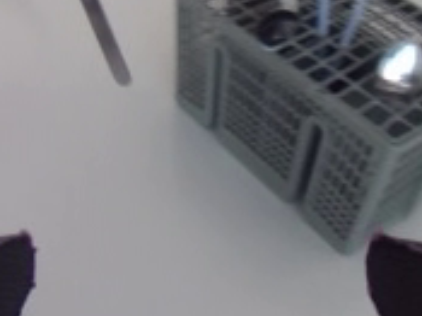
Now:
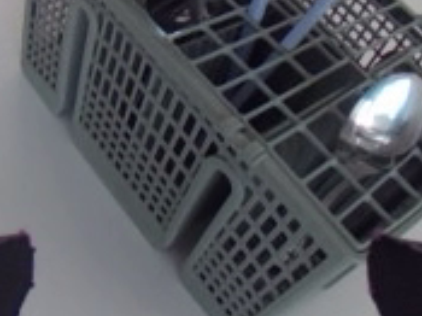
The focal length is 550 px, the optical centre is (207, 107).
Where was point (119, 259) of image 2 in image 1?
[260, 210]
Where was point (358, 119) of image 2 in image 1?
[385, 75]
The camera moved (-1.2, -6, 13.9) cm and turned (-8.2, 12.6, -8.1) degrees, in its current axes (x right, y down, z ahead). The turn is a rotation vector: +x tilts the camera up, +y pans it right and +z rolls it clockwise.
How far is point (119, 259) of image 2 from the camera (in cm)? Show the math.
Same point in image 1: (260, 210)
Lens distortion: too large to triangulate
Depth ≈ 27.1 cm
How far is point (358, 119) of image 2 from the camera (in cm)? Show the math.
Same point in image 1: (385, 75)
Lens distortion: too large to triangulate
Depth ≈ 18.6 cm
